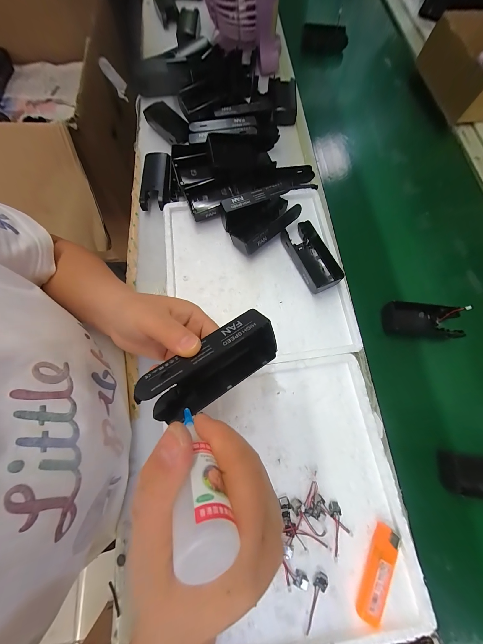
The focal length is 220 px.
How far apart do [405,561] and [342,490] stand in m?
0.082

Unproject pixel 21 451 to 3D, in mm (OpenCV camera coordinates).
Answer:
(-159, 93, 161)

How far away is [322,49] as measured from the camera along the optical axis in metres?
0.713

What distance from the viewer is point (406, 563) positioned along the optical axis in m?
0.231

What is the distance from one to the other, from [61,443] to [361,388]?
0.313 m

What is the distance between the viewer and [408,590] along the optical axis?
0.224 m

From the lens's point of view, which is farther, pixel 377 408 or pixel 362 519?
pixel 377 408

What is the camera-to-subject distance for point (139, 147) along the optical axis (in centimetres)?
42.3

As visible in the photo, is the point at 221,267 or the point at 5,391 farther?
the point at 221,267

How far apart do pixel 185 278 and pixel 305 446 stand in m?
0.274

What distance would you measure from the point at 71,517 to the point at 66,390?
3.68 inches

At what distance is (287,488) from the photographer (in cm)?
25.5

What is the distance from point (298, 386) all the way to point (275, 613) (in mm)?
221

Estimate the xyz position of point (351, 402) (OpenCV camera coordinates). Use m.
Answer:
(0.138, 0.101, 0.281)

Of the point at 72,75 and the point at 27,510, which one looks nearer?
the point at 27,510

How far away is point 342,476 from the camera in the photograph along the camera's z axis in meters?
0.259

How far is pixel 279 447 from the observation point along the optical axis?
0.269m

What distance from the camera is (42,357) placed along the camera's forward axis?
181mm

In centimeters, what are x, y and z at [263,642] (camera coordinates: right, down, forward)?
(2.1, 30.7, 21.4)

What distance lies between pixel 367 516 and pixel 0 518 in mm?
322

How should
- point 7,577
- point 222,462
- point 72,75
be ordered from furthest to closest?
1. point 72,75
2. point 7,577
3. point 222,462

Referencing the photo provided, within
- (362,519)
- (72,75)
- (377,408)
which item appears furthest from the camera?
(72,75)

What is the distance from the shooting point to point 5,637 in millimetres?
142
